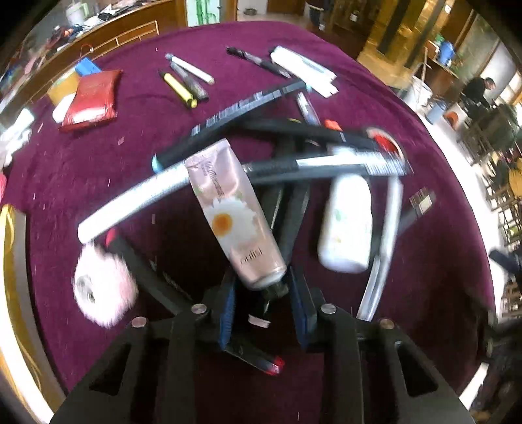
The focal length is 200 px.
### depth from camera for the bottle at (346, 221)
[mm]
117mm

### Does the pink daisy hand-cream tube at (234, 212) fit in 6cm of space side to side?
yes

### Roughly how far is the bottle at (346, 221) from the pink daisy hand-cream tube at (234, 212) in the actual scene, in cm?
6.8cm

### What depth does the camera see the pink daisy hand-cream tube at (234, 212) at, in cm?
10.4cm

